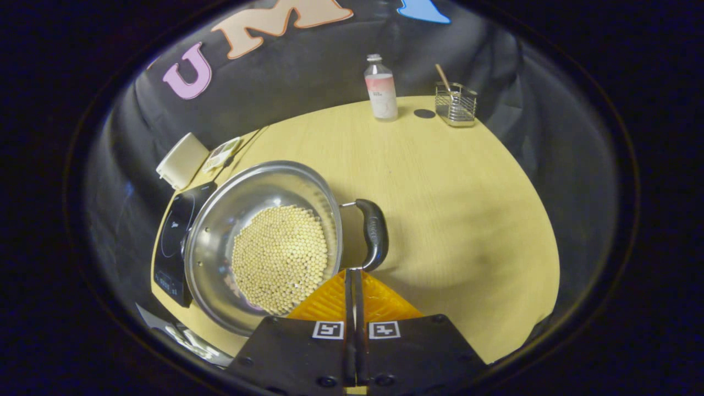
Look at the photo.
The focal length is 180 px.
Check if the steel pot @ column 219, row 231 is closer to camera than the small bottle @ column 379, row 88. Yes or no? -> yes
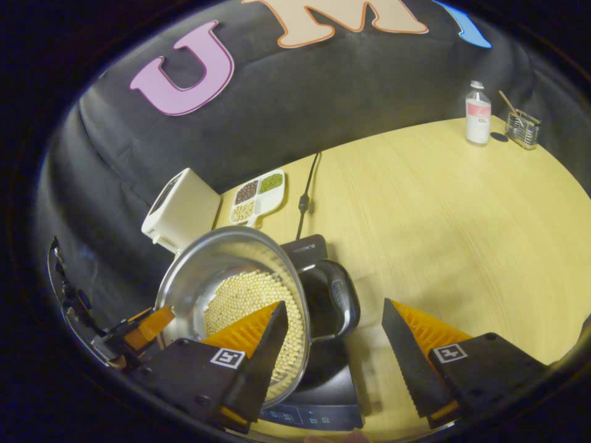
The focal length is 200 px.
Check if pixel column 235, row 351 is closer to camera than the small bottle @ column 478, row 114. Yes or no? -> yes
